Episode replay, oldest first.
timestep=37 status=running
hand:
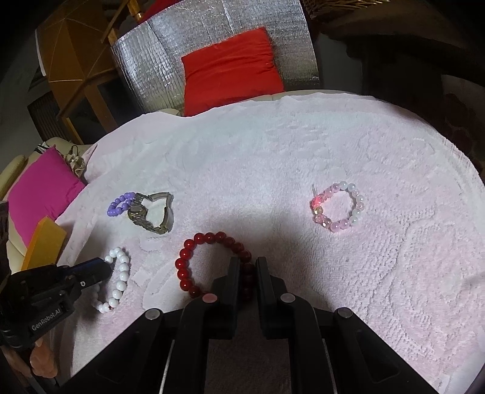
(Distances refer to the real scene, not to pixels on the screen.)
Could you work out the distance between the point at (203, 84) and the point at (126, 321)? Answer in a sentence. They're about 772 millimeters apart.
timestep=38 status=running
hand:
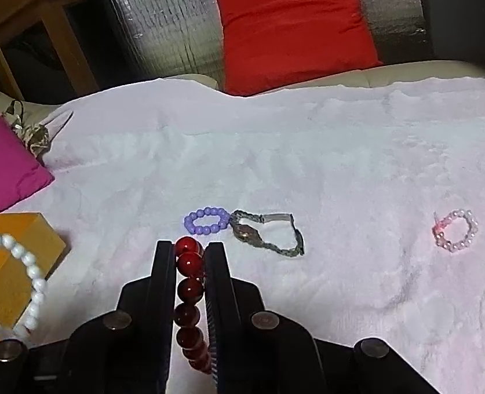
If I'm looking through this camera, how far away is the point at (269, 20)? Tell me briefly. Maybe 842 millimeters.
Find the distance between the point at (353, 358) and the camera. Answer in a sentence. The camera is 73 millimeters from the point at (353, 358).
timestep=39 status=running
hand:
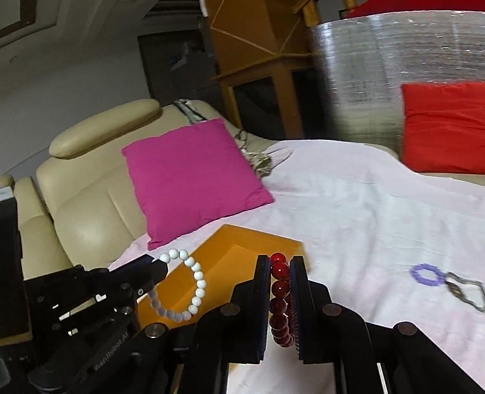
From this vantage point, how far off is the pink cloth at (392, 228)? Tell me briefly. Depth: 424 millimeters.
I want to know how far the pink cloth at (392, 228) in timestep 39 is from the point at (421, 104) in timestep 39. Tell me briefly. Estimated: 629 millimeters.
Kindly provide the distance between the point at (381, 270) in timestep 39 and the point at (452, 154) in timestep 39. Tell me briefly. ~589 millimeters
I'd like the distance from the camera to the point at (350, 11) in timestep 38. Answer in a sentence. I'd say 781 millimeters.
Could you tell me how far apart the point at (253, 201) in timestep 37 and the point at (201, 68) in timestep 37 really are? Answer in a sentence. That's roughly 766 millimeters.
